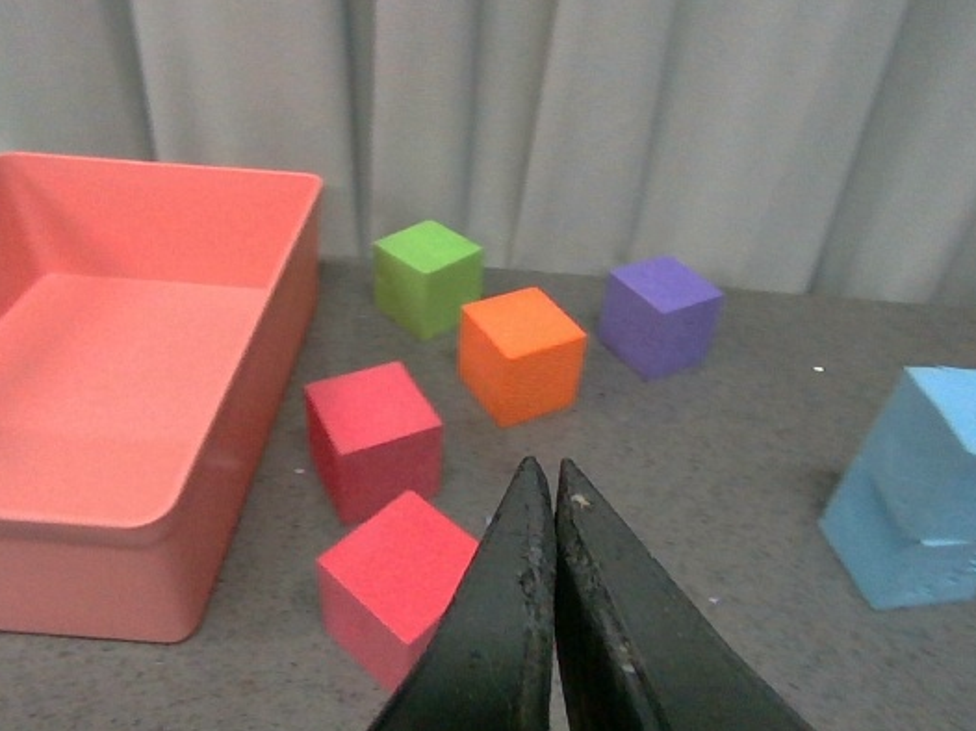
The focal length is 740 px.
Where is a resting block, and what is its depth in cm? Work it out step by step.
Position in the image: (388, 579)
Edges: (340, 645), (441, 515)
Size in the image = √((441 - 340)² + (645 - 515)²) = 165 px
Actual size ≈ 7.8 cm
Distance = focal length × actual size / size in the image = 740 × 7.8 / 165 = 35.0 cm
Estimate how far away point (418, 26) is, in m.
0.531
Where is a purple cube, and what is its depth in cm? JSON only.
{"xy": [661, 308], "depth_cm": 50.9}
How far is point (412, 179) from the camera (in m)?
0.607
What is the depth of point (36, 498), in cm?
41.7
